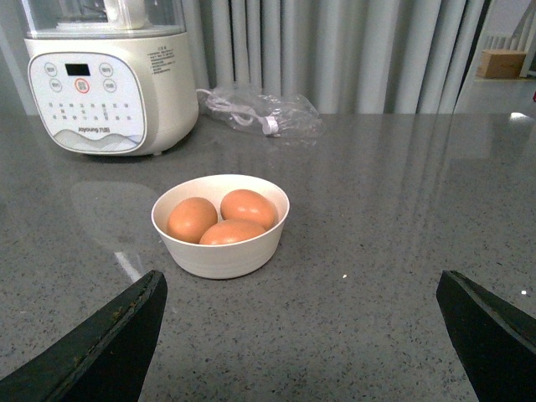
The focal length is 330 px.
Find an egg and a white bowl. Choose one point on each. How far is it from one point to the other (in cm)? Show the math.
Egg: pixel (240, 204), depth ≈ 30.0 cm
White bowl: pixel (226, 261), depth ≈ 25.3 cm
Offset across the image ≈ 4.4 cm
Depth offset = 30.0 - 25.3 = 4.7 cm
Total distance = √(offset across the image² + depth offset²) = √(4.4² + 4.7²) = 6.4 cm
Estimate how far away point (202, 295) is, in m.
0.262
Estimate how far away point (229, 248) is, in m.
0.242
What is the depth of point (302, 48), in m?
0.657
